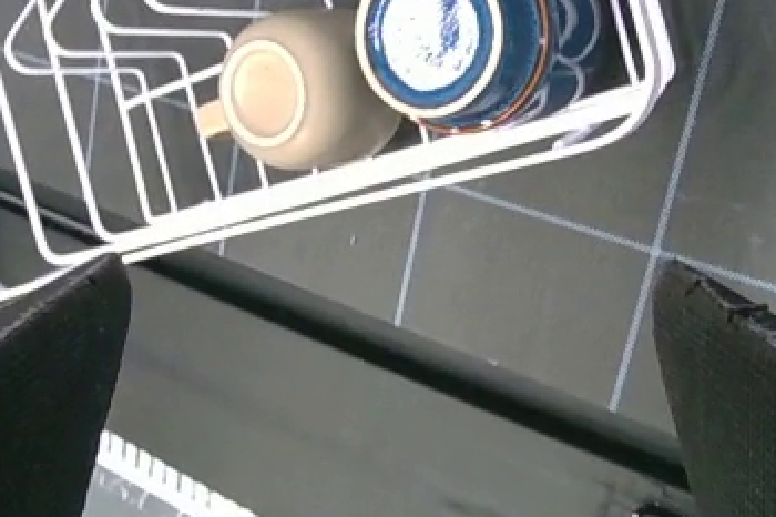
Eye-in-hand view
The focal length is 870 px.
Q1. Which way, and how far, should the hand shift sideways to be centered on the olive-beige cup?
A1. The left/right gap between the gripper fingers and the olive-beige cup measures 3.7 cm left.

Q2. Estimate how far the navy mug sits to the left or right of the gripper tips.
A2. Measured left/right from the fingertips, the navy mug sits 2.4 cm right.

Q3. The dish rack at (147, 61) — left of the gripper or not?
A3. Yes

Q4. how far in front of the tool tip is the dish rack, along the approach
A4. The forward offset of the dish rack from the gripper's fingertips along the approach axis is 26.1 cm.

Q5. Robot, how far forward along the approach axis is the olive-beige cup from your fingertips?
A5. The approach-axis offset between the TCP and the olive-beige cup is 14.3 cm.

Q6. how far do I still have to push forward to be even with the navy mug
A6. Measured along the approach axis, the fingertips are short of the navy mug by 11.3 cm.

